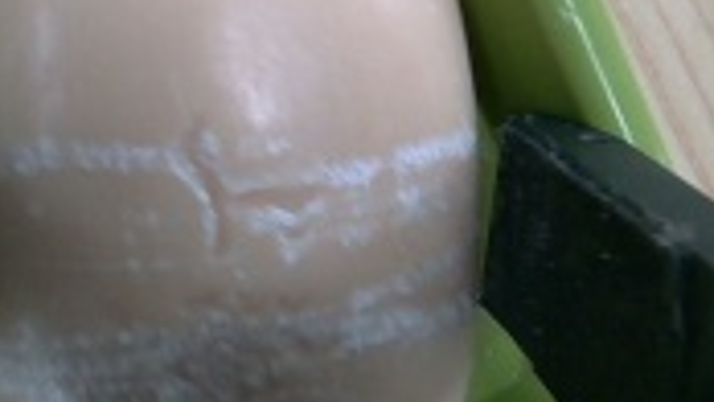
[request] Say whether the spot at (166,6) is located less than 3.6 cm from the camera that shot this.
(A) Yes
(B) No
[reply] B
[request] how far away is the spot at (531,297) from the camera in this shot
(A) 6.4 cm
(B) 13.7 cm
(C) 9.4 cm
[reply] C
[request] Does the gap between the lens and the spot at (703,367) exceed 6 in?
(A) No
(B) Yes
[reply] A
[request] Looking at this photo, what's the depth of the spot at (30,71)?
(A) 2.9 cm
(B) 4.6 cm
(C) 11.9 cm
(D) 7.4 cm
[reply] D
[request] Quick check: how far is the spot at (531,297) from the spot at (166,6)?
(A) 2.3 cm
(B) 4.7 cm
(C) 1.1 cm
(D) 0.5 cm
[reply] B
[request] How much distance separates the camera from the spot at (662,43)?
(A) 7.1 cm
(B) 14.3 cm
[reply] B
